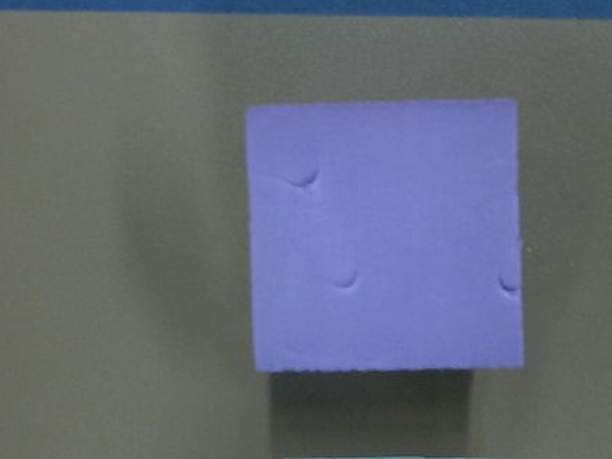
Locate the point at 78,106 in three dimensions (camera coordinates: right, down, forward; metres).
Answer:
(-0.073, -0.039, 0.215)

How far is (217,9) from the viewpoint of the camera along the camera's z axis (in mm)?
209

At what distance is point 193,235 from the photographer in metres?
0.213

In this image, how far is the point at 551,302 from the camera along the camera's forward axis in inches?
8.04

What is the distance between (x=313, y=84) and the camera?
20.7 cm

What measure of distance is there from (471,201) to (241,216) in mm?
88

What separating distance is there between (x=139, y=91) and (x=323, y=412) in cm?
11.9

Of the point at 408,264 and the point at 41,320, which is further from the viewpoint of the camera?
the point at 41,320

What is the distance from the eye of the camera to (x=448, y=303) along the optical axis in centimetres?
14.6

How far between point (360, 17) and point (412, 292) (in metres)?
0.100

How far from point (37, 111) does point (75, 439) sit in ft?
0.355

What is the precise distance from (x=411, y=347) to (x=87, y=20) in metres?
0.148

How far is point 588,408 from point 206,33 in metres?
0.171

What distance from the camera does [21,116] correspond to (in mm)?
217

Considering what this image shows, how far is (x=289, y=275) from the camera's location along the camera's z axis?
0.149 m

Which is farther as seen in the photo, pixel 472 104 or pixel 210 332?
pixel 210 332

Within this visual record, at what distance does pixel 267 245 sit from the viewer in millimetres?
150

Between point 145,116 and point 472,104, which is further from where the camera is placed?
point 145,116

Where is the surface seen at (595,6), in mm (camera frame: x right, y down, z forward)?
(90, -70, 198)

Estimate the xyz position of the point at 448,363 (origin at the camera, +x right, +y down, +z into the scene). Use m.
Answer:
(0.032, 0.030, 0.146)

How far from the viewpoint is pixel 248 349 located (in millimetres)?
213
